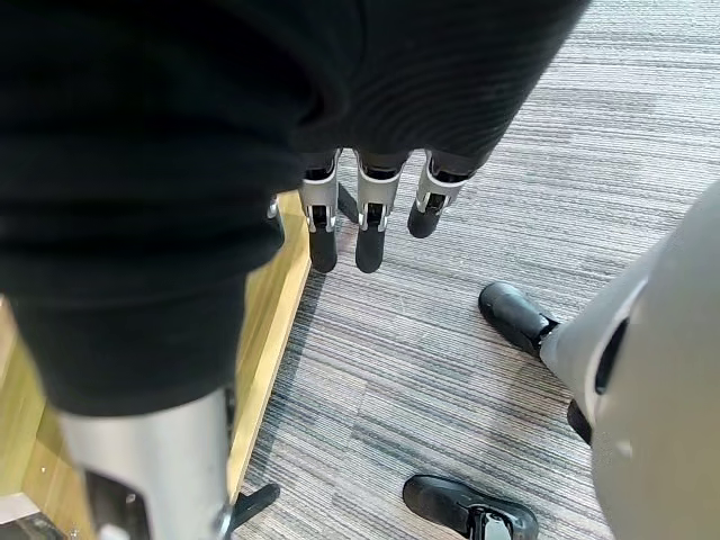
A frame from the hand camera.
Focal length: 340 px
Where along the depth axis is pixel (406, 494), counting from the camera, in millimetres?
519

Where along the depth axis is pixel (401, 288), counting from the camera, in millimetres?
581

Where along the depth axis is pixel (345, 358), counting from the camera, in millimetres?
600

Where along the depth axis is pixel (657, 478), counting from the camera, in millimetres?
115

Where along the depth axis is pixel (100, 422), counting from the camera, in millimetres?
48

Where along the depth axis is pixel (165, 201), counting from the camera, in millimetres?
42

